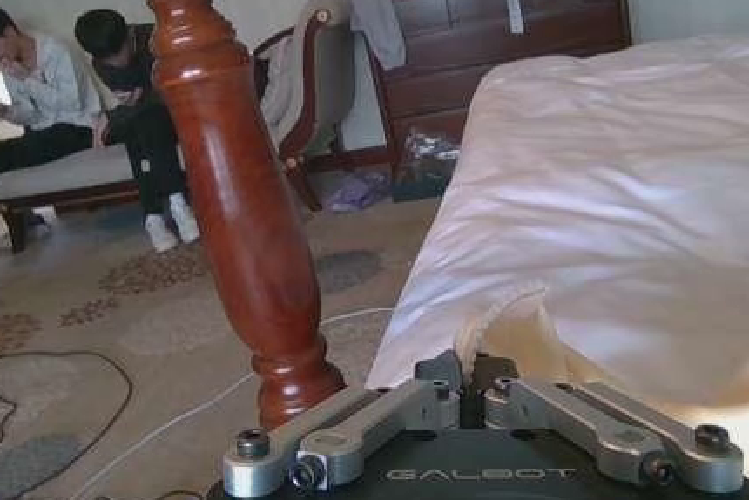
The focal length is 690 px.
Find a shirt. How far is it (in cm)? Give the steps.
Pixel: (58, 94)
Edge pixels: (49, 38), (54, 125)
Size in the image = √((54 − 49)² + (125 − 38)²) = 87 px
Actual size ≈ 44.0 cm
Distance from the camera = focal length × actual size / size in the image = 690 × 44.0 / 87 = 349.0 cm
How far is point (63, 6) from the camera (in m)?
3.703
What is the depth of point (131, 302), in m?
2.431
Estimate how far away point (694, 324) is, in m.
0.418
